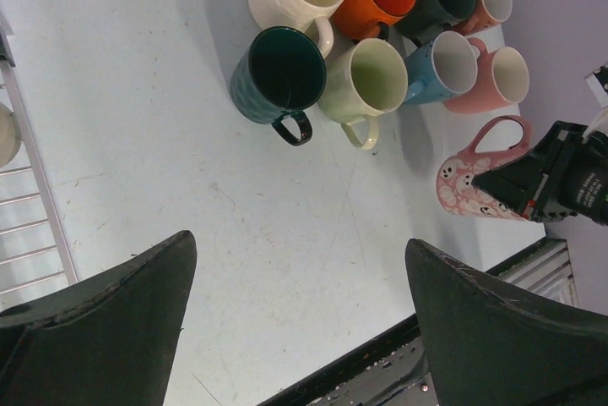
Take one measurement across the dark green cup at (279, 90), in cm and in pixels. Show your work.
True size ~ 10.6 cm
Edges: (260, 123), (310, 40)
Size in the image = sqrt((310 - 260)**2 + (123 - 40)**2) = 97 px
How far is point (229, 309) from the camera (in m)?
0.426
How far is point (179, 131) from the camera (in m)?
0.406
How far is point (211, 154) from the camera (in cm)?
42.2
